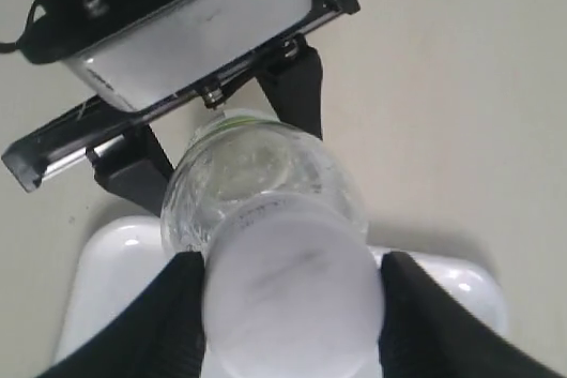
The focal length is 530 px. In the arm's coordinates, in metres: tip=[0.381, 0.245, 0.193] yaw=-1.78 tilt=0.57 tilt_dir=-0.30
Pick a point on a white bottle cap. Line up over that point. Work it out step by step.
White bottle cap: at (291, 306)
Where the gripper would land: (261, 270)
Offset right in the picture ≈ -0.003 m
Offset up in the picture ≈ -0.001 m
Picture right, in the arm's axes = (cos(yaw), sin(yaw)) = (cos(-1.78), sin(-1.78)) = (-0.208, -0.978)
Picture up, in the arm's axes = (-sin(yaw), cos(yaw)) = (0.978, -0.208)
Move = offset right × picture right + offset up × picture up = -0.003 × (-0.208, -0.978) + (-0.001) × (0.978, -0.208) = (0.000, 0.003) m
Target = tip + move = (0.381, 0.245) + (0.000, 0.003) = (0.381, 0.248) m
Length of the move = √(0.000² + 0.003²) = 0.003 m
Lined up before moving (within 0.02 m)? 0.003 < 0.02, so yes
